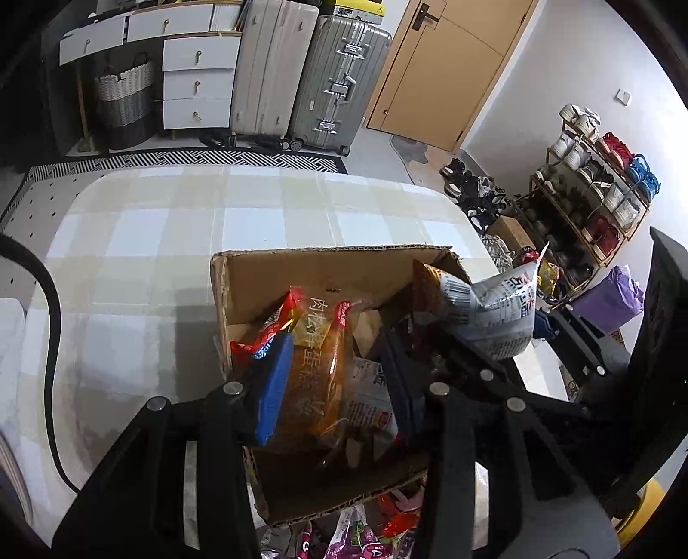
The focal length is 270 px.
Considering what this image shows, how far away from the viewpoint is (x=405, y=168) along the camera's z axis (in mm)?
1685

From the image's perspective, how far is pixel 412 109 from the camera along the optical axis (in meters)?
1.813

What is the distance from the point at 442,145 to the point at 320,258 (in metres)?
2.481

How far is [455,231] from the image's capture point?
0.423 metres

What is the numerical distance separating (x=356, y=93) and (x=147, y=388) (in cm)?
153.0

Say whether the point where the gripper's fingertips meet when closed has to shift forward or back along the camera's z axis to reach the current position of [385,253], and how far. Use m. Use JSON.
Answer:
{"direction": "forward", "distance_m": 0.069}

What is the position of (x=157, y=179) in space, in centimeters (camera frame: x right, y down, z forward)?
(-27.8, -14.1, 31.3)

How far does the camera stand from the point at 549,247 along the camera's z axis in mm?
1212

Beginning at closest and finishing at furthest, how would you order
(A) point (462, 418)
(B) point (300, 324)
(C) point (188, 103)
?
(A) point (462, 418), (B) point (300, 324), (C) point (188, 103)

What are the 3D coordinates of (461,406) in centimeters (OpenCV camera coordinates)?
(3.6, 4.0, 6.5)

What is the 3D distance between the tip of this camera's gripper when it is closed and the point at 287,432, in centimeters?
7.2

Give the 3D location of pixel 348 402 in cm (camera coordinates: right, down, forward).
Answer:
(0.6, 9.0, 16.6)

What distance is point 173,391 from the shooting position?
0.177 meters

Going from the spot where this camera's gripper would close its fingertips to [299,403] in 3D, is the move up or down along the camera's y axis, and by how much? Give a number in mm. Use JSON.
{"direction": "down", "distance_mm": 47}

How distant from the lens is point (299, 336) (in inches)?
6.93

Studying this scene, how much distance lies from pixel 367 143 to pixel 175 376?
6.321 feet

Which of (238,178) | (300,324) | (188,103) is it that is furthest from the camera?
(188,103)

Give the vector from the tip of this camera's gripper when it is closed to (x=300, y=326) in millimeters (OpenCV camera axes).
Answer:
(-27, 3, 50)

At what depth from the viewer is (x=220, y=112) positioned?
45.64 inches

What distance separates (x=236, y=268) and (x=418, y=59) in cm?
214.0

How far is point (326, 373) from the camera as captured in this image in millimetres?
162

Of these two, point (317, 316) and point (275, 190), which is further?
point (275, 190)

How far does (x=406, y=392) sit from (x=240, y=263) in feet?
0.439

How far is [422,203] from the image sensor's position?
44.0 cm

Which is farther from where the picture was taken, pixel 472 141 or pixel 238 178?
pixel 472 141

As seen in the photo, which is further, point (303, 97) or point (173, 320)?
point (303, 97)

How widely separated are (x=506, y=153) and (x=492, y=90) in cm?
62.4
